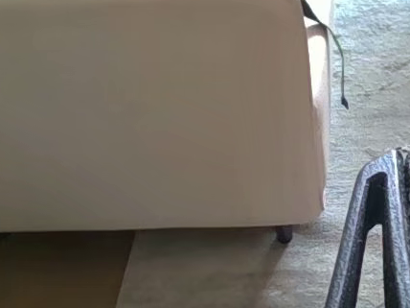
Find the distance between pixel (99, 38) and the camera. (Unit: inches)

~36.7 inches.

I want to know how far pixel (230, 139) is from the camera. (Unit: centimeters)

~104.1 centimeters.

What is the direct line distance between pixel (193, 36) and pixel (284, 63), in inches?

~5.3 inches.

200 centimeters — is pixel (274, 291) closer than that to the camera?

Yes.

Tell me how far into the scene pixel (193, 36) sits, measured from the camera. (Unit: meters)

~0.901 meters.

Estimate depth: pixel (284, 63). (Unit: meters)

~0.912 meters.

